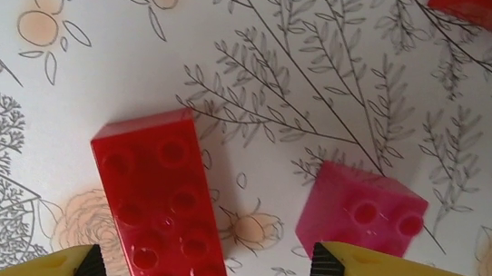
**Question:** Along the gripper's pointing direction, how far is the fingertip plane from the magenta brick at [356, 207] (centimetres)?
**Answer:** 2

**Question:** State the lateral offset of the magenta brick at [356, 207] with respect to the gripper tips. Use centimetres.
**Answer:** 5 right

